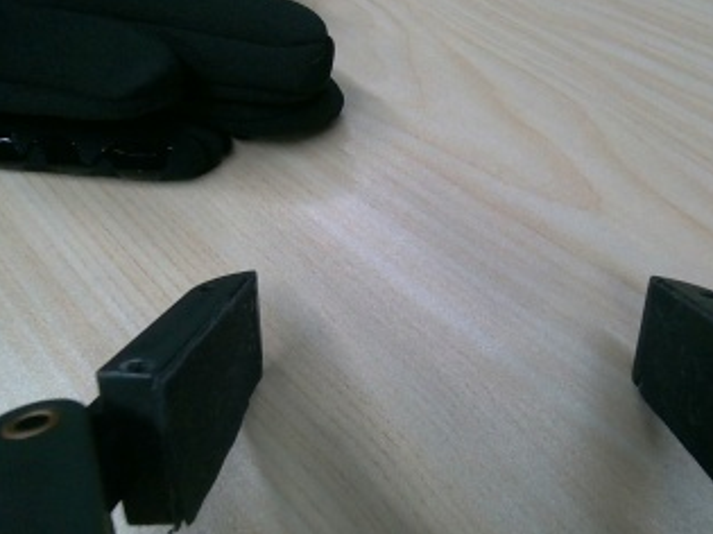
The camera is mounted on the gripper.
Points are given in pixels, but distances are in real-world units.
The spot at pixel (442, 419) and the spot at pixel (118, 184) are 4in apart.
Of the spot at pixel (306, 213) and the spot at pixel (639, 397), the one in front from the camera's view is the spot at pixel (639, 397).
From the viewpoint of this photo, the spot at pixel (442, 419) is 4in away.
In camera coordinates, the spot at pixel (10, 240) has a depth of 5in.
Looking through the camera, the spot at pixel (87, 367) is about 4in away.
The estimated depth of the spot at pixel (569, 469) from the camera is 4in.
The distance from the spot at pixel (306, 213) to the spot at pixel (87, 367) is 2in.
